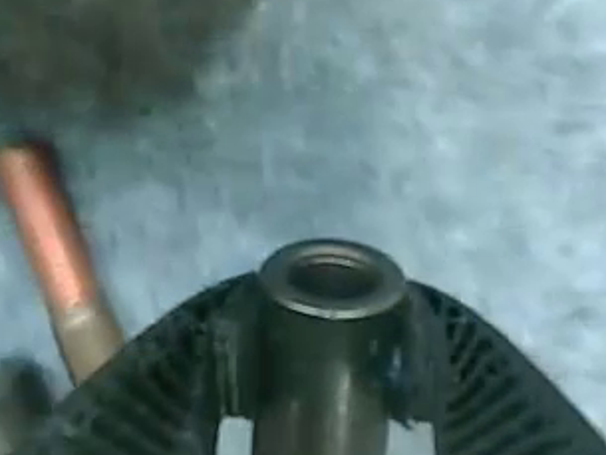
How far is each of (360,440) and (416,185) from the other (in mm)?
41

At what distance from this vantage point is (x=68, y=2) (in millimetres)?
138

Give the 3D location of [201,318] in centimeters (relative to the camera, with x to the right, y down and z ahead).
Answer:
(-1.3, 1.2, 11.8)

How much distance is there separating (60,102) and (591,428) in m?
0.09

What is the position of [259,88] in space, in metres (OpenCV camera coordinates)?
(-0.007, -0.021, 0.137)

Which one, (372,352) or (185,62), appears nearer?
(372,352)

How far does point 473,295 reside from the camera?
0.14 metres

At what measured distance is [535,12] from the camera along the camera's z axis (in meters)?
0.13

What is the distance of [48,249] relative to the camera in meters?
0.14

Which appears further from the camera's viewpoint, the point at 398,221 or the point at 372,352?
the point at 398,221

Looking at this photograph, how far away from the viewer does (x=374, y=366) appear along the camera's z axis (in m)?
0.11

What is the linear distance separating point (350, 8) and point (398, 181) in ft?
0.09

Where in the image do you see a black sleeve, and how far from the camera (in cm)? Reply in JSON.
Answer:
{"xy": [316, 432], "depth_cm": 11.6}

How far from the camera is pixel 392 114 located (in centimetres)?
13.5

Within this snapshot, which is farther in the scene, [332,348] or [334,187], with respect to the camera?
[334,187]

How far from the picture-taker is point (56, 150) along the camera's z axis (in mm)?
146

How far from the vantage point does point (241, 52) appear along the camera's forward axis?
13.6 cm
